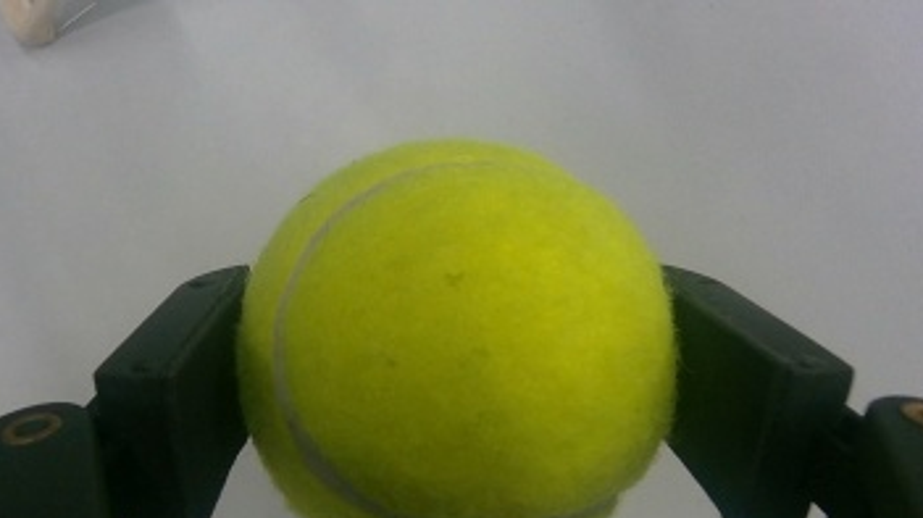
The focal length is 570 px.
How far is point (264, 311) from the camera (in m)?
0.082
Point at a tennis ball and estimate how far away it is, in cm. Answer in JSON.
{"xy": [456, 348], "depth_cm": 7.0}
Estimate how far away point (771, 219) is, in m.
0.176
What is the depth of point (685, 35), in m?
0.180
